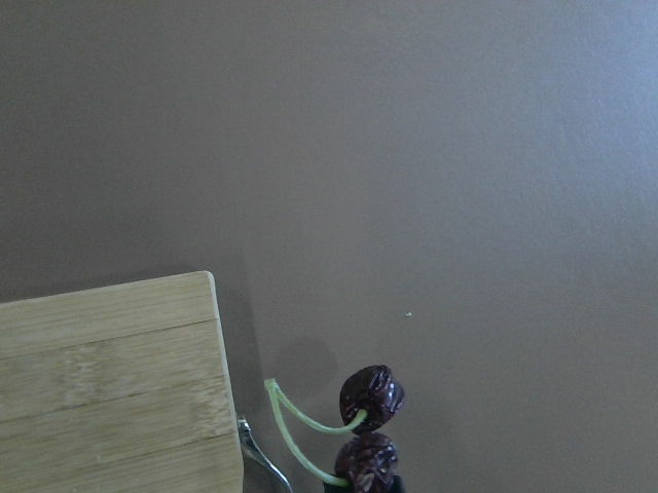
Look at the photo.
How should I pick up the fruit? Grip it gently, or lift it by the stems, so the soft, wrinkled skin isn't crushed.
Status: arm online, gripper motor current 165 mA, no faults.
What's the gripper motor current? The gripper motor current is 165 mA.
Seen from the camera, which is farther off, the point at (630, 377) or the red cherry @ (373, 396)? Answer in JSON. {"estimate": "point at (630, 377)"}
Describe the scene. A plain grey-brown surface fills most of the view, with a light wooden board at the lower left. Near the bottom are two dark, wrinkled cherries with green stems, and a shiny metal object shows between them and the board.
Is the wooden cutting board @ (102, 390) nearer to the camera than the point at (470, 341), or the other way round? Answer in JSON. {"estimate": "wooden cutting board @ (102, 390)"}
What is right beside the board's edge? A shiny metal object, only partly in view, is next to the board's right edge.
